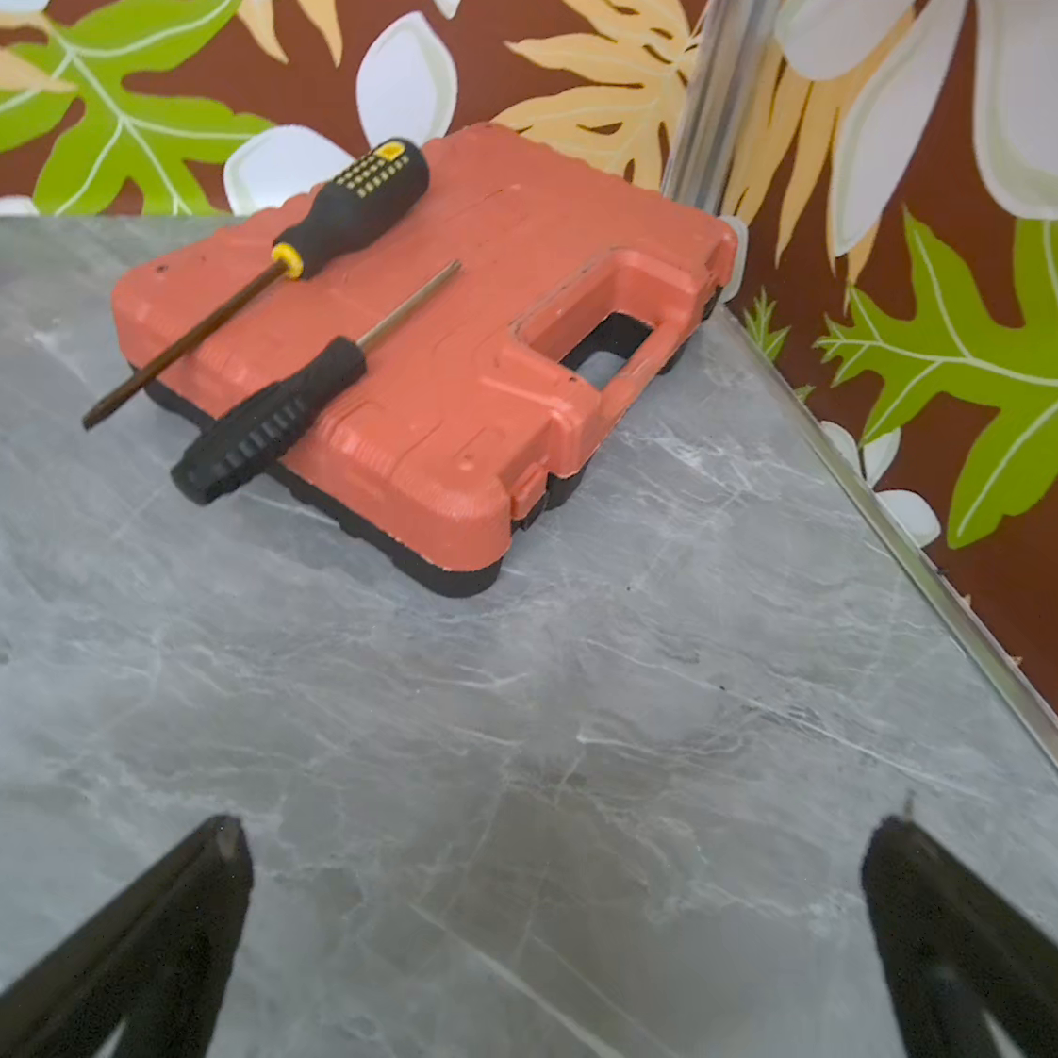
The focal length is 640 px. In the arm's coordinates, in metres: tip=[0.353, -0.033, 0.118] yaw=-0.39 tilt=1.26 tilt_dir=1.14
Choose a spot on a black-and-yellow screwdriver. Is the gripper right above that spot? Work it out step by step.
Black-and-yellow screwdriver: pixel (365, 199)
Where the gripper would land: (503, 997)
Error right in the image ≈ -0.085 m
Error up in the image ≈ 0.252 m
Image right, in the arm's axes = (cos(yaw), sin(yaw)) = (cos(-0.39), sin(-0.39)) = (0.925, -0.380)
Image up, in the arm's axes = (-sin(yaw), cos(yaw)) = (0.380, 0.925)
Move = error right × image right + error up × image up = -0.085 × (0.925, -0.380) + 0.252 × (0.380, 0.925) = (0.017, 0.265) m
New position = tip + move = (0.353, -0.033) + (0.017, 0.265) = (0.370, 0.232) m
Distance to move = √(0.017² + 0.265²) = 0.266 m
Lined up (within 0.02 m)? 0.266 ≥ 0.02, so no
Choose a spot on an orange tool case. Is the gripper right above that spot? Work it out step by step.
Orange tool case: pixel (466, 431)
Where the gripper would land: (503, 997)
Error right in the image ≈ -0.027 m
Error up in the image ≈ 0.142 m
Image right, in the arm's axes = (cos(yaw), sin(yaw)) = (cos(-0.39), sin(-0.39)) = (0.925, -0.380)
Image up, in the arm's axes = (-sin(yaw), cos(yaw)) = (0.380, 0.925)
Move = error right × image right + error up × image up = -0.027 × (0.925, -0.380) + 0.142 × (0.380, 0.925) = (0.029, 0.142) m
New position = tip + move = (0.353, -0.033) + (0.029, 0.142) = (0.382, 0.109) m
Distance to move = √(0.029² + 0.142²) = 0.145 m
Lined up (within 0.02 m)? 0.145 ≥ 0.02, so no
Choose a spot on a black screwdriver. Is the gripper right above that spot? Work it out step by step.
Black screwdriver: pixel (271, 419)
Where the gripper would land: (503, 997)
Error right in the image ≈ -0.087 m
Error up in the image ≈ 0.124 m
Image right, in the arm's axes = (cos(yaw), sin(yaw)) = (cos(-0.39), sin(-0.39)) = (0.925, -0.380)
Image up, in the arm's axes = (-sin(yaw), cos(yaw)) = (0.380, 0.925)
Move = error right × image right + error up × image up = -0.087 × (0.925, -0.380) + 0.124 × (0.380, 0.925) = (-0.033, 0.148) m
New position = tip + move = (0.353, -0.033) + (-0.033, 0.148) = (0.320, 0.115) m
Distance to move = √((-0.033)² + 0.148²) = 0.152 m
Lined up (within 0.02 m)? 0.152 ≥ 0.02, so no
